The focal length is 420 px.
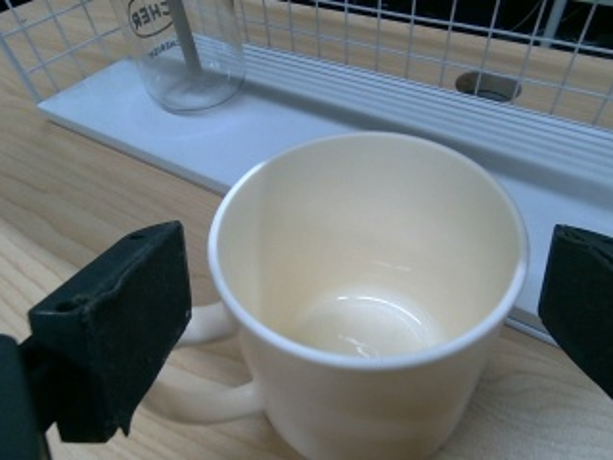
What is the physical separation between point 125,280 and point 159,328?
1.6 cm

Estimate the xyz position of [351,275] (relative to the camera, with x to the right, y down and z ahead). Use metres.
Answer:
(0.018, 0.018, 0.168)

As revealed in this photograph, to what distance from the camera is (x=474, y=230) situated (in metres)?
0.115

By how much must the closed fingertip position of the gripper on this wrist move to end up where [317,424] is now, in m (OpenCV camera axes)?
(-0.012, 0.047, 0.002)

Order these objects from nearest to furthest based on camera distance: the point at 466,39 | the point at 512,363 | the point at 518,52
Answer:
the point at 512,363 → the point at 518,52 → the point at 466,39

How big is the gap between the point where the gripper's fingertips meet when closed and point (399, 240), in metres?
0.047

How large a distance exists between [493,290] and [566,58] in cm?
32.8

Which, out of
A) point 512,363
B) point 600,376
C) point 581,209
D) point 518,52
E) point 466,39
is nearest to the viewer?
point 600,376

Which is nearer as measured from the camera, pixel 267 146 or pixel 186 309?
pixel 186 309

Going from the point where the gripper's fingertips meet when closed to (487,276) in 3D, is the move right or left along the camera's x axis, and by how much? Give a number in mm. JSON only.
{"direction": "right", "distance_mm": 33}

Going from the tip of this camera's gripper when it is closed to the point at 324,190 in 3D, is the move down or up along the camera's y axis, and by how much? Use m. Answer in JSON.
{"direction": "up", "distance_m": 0.020}

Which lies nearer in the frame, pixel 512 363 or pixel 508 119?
pixel 512 363

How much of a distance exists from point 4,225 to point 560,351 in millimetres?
305

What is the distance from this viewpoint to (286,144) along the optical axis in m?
0.258

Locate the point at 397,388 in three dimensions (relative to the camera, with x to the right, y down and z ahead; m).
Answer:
(0.020, 0.034, 0.088)

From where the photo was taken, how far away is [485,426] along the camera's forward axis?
0.510 feet

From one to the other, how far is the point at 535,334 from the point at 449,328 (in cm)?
5.5

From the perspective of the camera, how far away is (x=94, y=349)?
6.4cm

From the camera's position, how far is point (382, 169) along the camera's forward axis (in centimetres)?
14.1

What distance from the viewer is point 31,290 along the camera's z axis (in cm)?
22.1

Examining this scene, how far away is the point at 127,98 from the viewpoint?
12.35 inches

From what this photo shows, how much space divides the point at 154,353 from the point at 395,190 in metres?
0.095

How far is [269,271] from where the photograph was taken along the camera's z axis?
146mm

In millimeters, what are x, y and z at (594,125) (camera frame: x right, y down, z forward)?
(177, -64, 244)

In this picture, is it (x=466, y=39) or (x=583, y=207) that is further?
(x=466, y=39)

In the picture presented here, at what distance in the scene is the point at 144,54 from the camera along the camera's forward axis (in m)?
0.260

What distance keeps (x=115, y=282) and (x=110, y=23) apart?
48.3 cm
